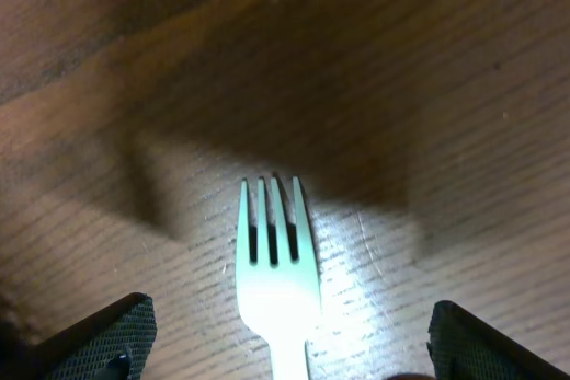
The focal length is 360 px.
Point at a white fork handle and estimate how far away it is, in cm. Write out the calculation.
Location: (288, 359)
Endpoints: (272, 370), (308, 366)
Apparent size = √((308 - 272)² + (370 - 366)²) = 36 px
Real size ≈ 1.4 cm
Depth = focal length · real size / apparent size = 360 · 1.4 / 36 = 14.0 cm
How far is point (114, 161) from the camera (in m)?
0.108
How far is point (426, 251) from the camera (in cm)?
11.2
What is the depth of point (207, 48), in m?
0.095
